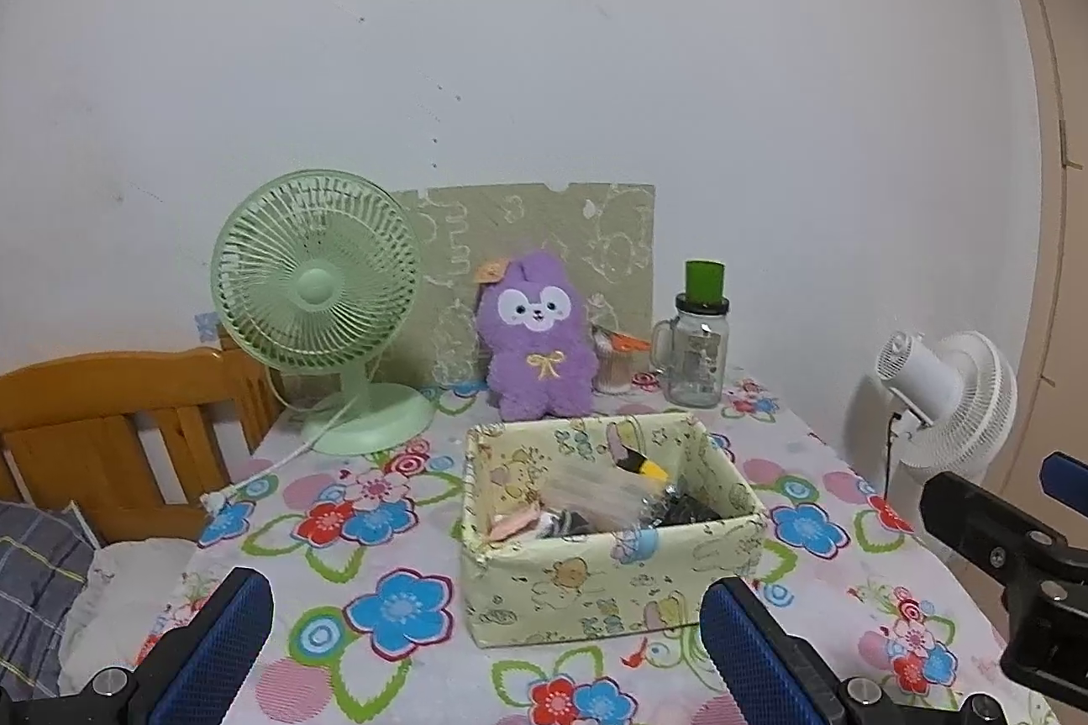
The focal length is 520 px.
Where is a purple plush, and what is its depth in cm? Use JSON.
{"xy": [541, 343], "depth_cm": 62.0}
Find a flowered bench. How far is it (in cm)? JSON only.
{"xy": [394, 687], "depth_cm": 31.3}
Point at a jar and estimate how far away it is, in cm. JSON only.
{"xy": [698, 351], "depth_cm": 61.3}
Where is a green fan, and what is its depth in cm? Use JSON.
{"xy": [318, 292], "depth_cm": 46.4}
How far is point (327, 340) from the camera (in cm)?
50.2
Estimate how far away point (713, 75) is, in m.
0.565
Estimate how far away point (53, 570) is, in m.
0.639
